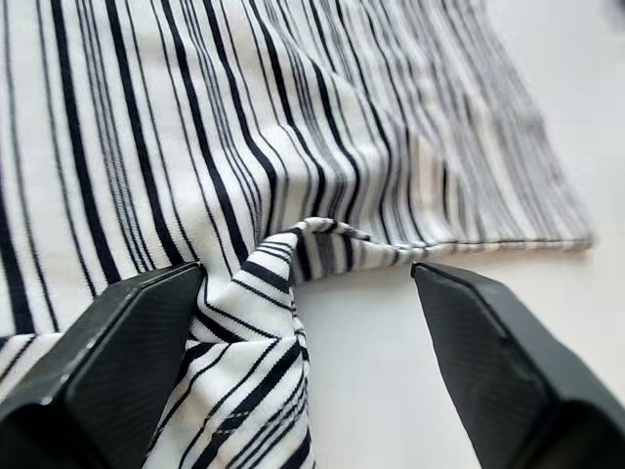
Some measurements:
Seen from the camera, pixel column 297, row 428 lies at a depth of 3.3 inches.
Seen from the camera, pixel column 484, row 285 lies at a depth of 2.7 inches.
Seen from the camera, pixel column 536, row 250 lies at a depth of 7.3 inches.
Seen from the camera, pixel column 259, row 288 lies at a depth of 3.5 inches.
